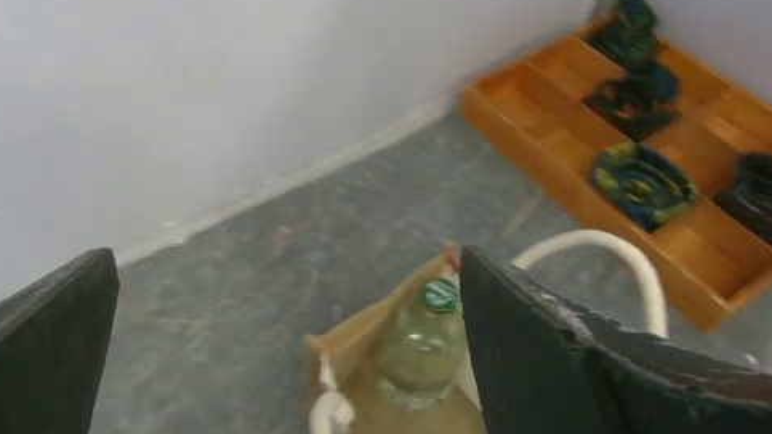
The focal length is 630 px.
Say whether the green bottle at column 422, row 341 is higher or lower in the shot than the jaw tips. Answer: lower
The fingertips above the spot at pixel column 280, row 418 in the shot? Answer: yes
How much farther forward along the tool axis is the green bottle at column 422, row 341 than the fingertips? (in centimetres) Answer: 11.3 centimetres
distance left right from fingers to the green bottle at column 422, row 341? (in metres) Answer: right 0.093 metres
